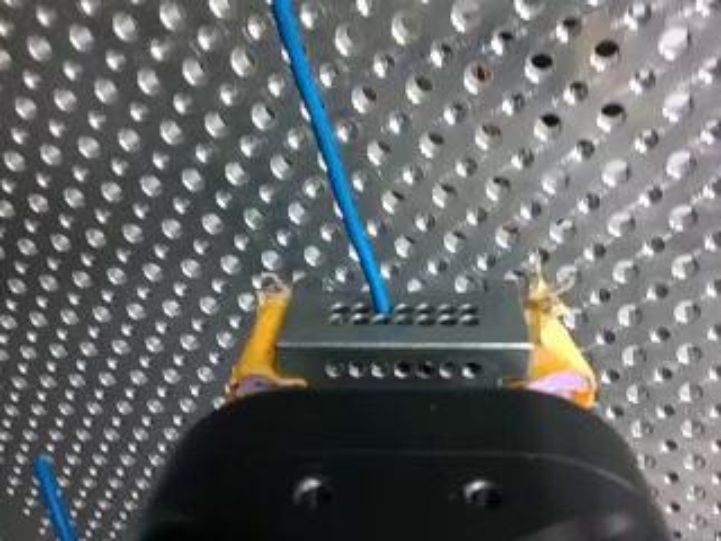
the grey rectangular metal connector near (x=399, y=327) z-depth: 11.4 cm
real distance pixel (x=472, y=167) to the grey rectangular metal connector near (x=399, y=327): 13.9 cm
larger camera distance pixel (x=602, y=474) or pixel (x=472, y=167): pixel (x=472, y=167)
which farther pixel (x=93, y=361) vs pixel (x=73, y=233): pixel (x=93, y=361)
